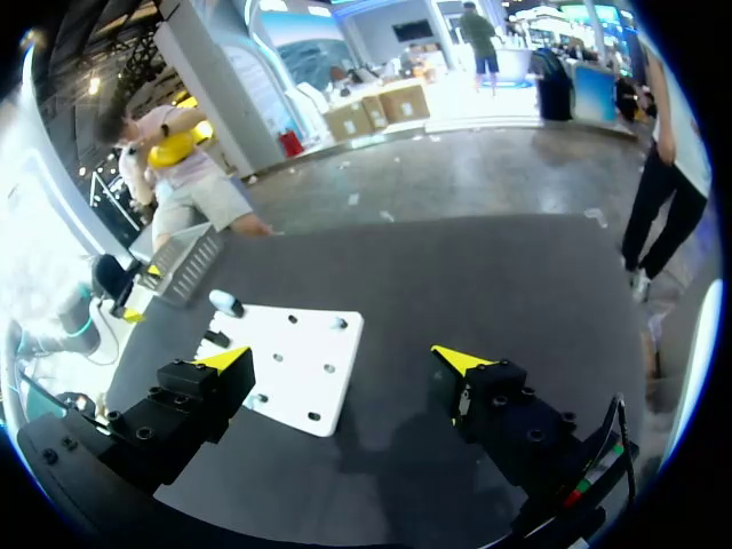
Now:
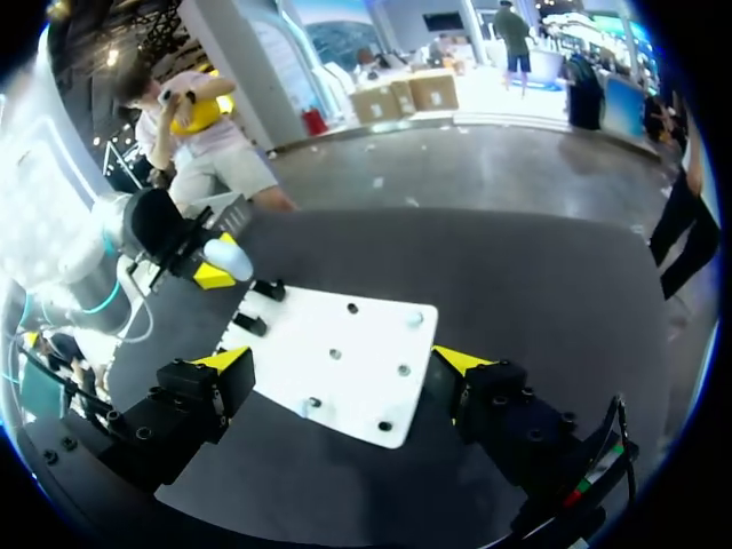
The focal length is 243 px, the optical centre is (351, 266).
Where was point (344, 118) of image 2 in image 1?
[320, 137]
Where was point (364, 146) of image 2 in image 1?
[339, 164]
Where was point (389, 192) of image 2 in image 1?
[364, 208]
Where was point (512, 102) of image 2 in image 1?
[483, 104]
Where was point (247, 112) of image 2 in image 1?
[225, 138]
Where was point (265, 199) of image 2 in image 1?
[242, 226]
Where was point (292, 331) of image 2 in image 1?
[248, 342]
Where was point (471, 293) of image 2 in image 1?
[396, 298]
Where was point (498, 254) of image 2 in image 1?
[425, 259]
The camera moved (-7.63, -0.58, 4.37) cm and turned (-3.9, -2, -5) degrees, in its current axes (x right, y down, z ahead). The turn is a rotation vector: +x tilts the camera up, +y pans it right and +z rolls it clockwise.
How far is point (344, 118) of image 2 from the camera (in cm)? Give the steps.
Match in image 1: (320, 137)
Lens distortion: too large to triangulate
Estimated depth ≈ 317.1 cm
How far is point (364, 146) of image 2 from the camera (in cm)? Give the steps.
Match in image 1: (339, 164)
Lens distortion: too large to triangulate
Estimated depth ≈ 247.5 cm
